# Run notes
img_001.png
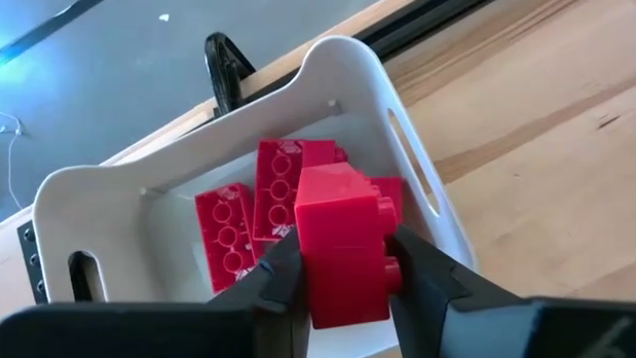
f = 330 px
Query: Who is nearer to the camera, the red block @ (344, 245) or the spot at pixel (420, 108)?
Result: red block @ (344, 245)
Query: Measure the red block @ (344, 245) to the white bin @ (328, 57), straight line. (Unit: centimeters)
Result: 12.1
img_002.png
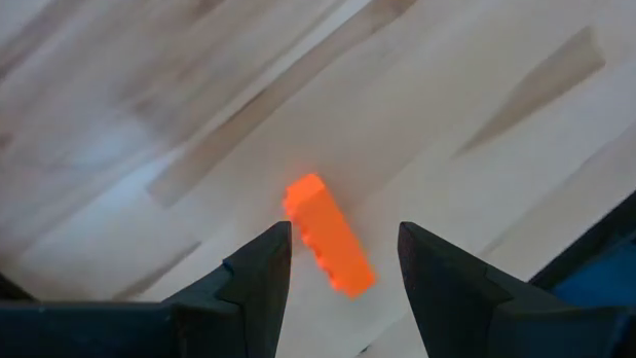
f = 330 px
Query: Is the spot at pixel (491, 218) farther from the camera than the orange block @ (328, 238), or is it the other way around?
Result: spot at pixel (491, 218)
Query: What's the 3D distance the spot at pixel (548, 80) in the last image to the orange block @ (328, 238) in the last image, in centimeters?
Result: 18.3
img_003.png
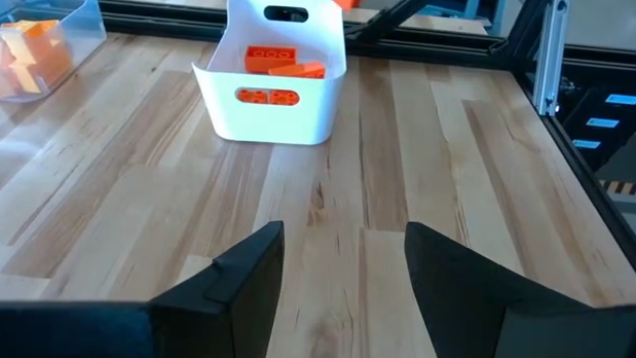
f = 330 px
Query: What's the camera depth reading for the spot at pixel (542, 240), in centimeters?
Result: 28.7
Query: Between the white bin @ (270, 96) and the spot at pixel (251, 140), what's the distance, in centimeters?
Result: 6.1
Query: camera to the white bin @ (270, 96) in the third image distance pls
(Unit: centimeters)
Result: 30.4
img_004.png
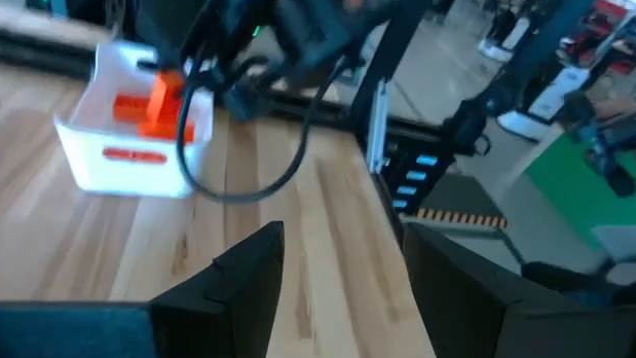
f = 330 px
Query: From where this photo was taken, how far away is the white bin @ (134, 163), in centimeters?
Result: 33.3
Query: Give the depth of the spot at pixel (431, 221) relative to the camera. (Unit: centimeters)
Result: 197.5
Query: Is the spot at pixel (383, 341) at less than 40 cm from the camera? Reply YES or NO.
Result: YES
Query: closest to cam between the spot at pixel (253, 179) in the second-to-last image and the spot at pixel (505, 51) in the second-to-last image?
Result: spot at pixel (253, 179) in the second-to-last image
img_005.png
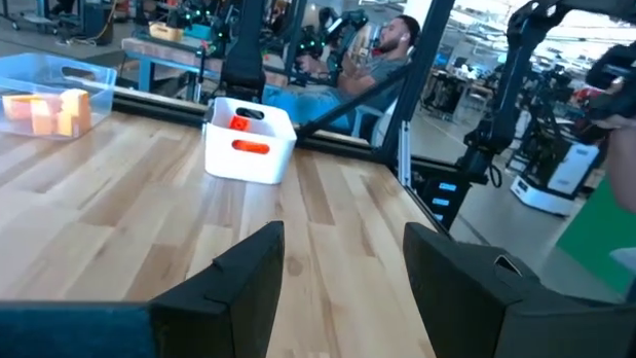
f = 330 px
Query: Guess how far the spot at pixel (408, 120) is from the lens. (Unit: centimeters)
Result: 76.0
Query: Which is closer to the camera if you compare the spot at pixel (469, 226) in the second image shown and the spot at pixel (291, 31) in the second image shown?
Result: spot at pixel (291, 31) in the second image shown
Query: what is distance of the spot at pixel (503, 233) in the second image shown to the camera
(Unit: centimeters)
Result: 24.9
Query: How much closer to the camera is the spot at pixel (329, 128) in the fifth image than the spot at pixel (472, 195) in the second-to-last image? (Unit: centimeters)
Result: 131.3
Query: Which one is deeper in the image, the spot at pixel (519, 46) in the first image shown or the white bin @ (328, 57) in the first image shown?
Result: spot at pixel (519, 46) in the first image shown
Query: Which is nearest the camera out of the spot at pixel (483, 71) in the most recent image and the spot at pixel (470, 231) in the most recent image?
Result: spot at pixel (470, 231) in the most recent image
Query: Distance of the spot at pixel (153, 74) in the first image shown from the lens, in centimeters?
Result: 135.4
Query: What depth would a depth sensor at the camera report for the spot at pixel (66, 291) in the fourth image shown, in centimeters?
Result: 27.5
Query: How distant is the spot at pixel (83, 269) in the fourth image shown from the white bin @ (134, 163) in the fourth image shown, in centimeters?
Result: 10.7
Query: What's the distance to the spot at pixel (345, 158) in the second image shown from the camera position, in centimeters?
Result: 20.6
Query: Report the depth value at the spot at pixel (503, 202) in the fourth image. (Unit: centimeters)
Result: 247.2
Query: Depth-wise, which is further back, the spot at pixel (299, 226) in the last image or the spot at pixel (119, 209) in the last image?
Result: spot at pixel (299, 226) in the last image
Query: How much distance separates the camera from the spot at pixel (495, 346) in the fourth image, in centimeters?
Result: 6.3
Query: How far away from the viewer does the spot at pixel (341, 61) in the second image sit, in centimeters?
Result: 19.1
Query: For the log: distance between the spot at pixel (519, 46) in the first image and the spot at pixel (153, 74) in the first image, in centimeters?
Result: 143.1
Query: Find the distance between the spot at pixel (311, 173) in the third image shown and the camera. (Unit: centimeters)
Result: 32.5
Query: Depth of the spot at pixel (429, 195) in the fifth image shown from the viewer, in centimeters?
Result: 84.2
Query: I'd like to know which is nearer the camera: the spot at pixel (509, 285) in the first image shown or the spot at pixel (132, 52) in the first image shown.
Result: spot at pixel (509, 285) in the first image shown
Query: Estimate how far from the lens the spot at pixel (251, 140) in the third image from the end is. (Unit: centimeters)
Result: 34.6
